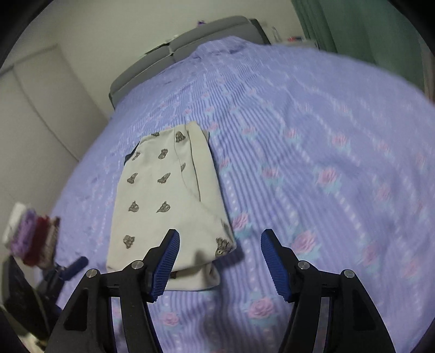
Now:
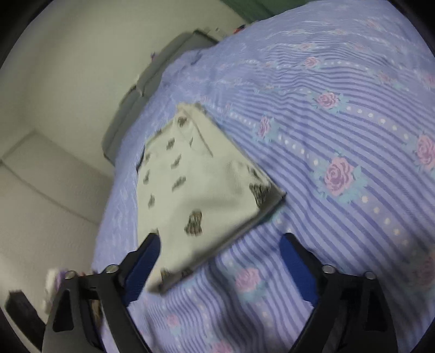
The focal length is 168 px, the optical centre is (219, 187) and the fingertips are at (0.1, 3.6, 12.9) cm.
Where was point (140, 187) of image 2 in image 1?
[123, 183]
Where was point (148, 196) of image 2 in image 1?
[130, 199]
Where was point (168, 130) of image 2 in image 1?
[165, 138]
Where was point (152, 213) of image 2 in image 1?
[130, 219]
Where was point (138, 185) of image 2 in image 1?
[121, 178]
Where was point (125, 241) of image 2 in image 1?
[93, 219]
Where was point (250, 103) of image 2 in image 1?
[246, 182]
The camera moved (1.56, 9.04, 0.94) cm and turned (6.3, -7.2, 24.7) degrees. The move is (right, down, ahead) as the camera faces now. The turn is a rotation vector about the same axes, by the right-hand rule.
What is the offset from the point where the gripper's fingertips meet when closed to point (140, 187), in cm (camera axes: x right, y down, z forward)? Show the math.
In image 1: (123, 183)
Lens distortion: too large to triangulate
Depth ≈ 25.4 cm
Right of the camera ≈ -12.9 cm
Down from the camera ≈ 0.1 cm
Offset = (right, down, depth) - fingertips = (-12.9, 0.1, 25.4) - (0.1, 3.6, 12.9) = (-13.0, -3.5, 12.5) cm
Between the fingers? no
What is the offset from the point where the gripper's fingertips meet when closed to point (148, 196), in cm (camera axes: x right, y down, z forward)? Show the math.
In image 1: (130, 199)
Lens distortion: too large to triangulate
Depth ≈ 22.5 cm
Right of the camera ≈ -10.2 cm
Down from the camera ≈ 1.3 cm
Offset = (right, down, depth) - fingertips = (-10.2, 1.3, 22.5) - (0.1, 3.6, 12.9) = (-10.3, -2.3, 9.6) cm
Between the fingers? no
